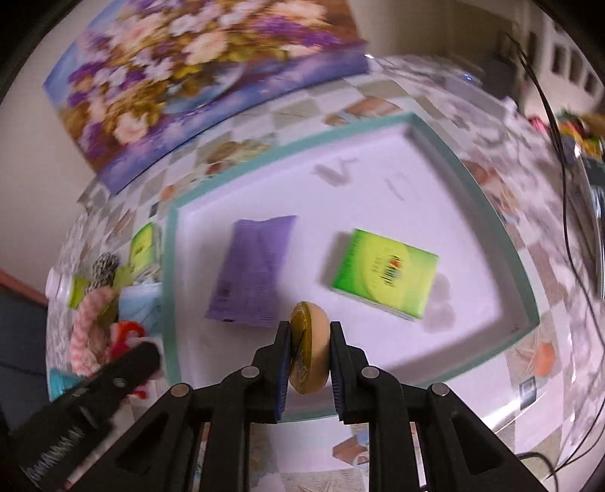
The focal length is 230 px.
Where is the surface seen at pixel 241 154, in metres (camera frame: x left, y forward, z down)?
(0.086, 0.276, -0.148)

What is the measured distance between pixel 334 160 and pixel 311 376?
20.7 centimetres

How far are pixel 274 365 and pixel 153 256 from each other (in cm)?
23.2

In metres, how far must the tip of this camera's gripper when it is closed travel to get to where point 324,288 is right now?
0.06

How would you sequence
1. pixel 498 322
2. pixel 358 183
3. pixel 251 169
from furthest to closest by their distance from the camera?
pixel 251 169, pixel 358 183, pixel 498 322

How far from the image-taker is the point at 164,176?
0.32m

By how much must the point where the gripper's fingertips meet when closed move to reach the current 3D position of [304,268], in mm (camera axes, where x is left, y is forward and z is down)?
(3, 63, -35)

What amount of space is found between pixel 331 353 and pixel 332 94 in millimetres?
350

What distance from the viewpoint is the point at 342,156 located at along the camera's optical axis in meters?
0.23

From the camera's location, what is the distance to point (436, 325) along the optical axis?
0.15 m

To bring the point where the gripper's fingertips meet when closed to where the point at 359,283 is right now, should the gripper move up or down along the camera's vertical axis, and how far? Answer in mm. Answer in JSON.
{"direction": "up", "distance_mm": 25}

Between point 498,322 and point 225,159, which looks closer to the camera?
point 498,322

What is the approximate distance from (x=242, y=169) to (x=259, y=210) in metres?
0.05

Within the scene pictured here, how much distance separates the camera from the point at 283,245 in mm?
192

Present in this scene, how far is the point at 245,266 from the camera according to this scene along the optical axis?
190 mm

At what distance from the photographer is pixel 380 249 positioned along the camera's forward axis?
0.506ft

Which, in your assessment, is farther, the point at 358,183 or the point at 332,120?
the point at 332,120

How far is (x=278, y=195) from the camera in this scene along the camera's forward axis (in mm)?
228

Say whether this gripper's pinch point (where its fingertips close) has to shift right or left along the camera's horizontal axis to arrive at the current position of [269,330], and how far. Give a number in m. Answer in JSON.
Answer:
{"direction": "left", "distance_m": 0.031}

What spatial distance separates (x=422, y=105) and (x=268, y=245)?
28.0cm

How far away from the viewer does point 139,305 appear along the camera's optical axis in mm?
209

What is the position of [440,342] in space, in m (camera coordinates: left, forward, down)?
(-0.098, 0.143, 0.056)

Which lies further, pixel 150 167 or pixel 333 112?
pixel 150 167

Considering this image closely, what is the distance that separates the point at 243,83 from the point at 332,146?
0.759 ft

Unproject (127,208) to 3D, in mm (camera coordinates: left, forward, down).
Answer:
(343, 336, -110)

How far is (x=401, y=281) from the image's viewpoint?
0.14 m

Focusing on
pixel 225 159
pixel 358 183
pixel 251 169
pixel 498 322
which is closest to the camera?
pixel 498 322
